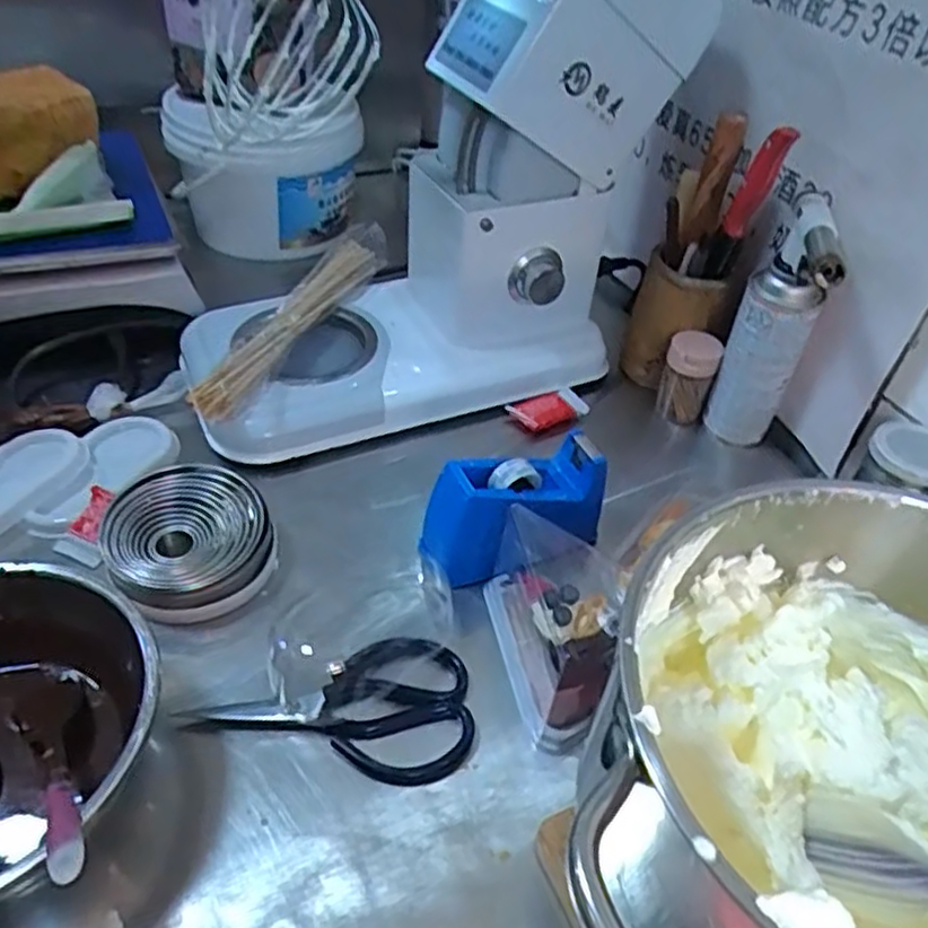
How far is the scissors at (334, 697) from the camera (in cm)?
52.3
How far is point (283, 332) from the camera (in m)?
0.735
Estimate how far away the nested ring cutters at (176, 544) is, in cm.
58.1
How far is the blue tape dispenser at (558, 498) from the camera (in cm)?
60.2
